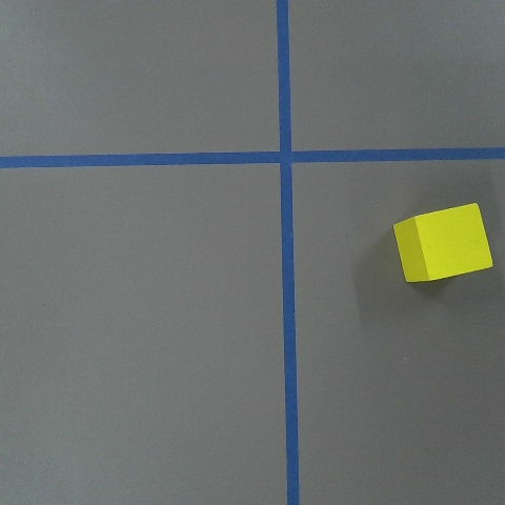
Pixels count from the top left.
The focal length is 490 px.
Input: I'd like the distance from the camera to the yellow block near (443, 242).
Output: 365 mm
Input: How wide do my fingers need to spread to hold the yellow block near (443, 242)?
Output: 66 mm
